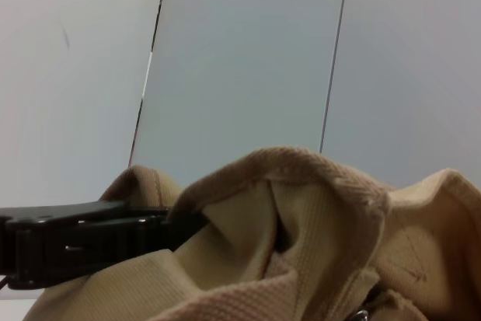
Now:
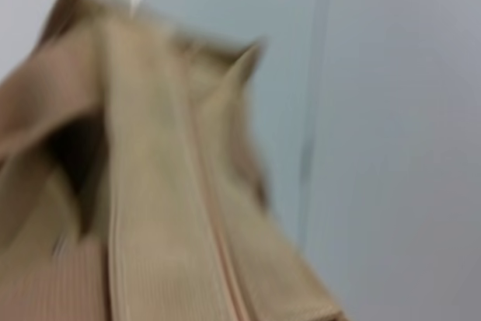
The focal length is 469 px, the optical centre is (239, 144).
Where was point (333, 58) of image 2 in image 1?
[343, 141]
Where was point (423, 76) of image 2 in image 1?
[423, 165]
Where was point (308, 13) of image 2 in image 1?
[323, 101]
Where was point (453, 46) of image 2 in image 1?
[449, 144]
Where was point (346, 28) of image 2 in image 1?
[357, 118]
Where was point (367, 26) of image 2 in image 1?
[376, 118]
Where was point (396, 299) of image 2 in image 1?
out of view
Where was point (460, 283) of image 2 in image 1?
out of view
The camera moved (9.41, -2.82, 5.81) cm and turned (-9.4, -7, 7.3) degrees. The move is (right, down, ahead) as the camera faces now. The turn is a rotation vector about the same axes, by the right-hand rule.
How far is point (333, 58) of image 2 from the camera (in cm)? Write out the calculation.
In image 1: (343, 141)
Lens distortion: small
Without the rotation = (343, 141) rotated by (9.4, 7, -7.3) degrees = (401, 44)
Shift in x = 401 - 333 = 68 px
Pixels from centre = 401 - 239 = 162 px
Depth = (focal length * move right - pixels from centre * move ahead) / shift = (469 * 9.41 - 162 * 5.81) / 68 = (4413.29 - 941.22) / 68 = 3472.07 / 68 = 51.1 cm
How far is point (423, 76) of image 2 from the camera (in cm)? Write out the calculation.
In image 1: (423, 165)
Lens distortion: small
Without the rotation = (423, 165) rotated by (9.4, 7, -7.3) degrees = (491, 58)
Shift in x = 491 - 423 = 68 px
Pixels from centre = 491 - 239 = 252 px
Depth = (focal length * move right - pixels from centre * move ahead) / shift = (469 * 9.41 - 252 * 5.81) / 68 = (4413.29 - 1464.12) / 68 = 2949.17 / 68 = 43.4 cm
